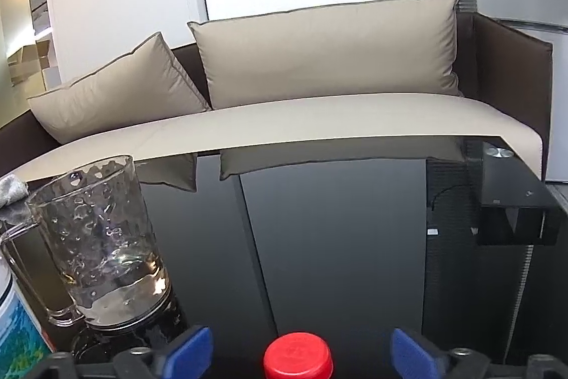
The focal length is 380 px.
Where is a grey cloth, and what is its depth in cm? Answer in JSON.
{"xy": [7, 191], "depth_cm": 63.2}
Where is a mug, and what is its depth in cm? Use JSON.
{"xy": [101, 248], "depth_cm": 20.4}
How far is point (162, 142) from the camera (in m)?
1.000
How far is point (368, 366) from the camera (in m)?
0.186
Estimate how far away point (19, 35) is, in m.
2.534
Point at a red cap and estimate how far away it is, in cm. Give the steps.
Location: (297, 363)
Endpoints: (264, 373), (331, 356)
Apparent size = √((331 − 264)² + (373 − 356)²) = 69 px
Actual size ≈ 3.5 cm
Depth = focal length × actual size ÷ apparent size = 380 × 3.5 ÷ 69 = 19.3 cm
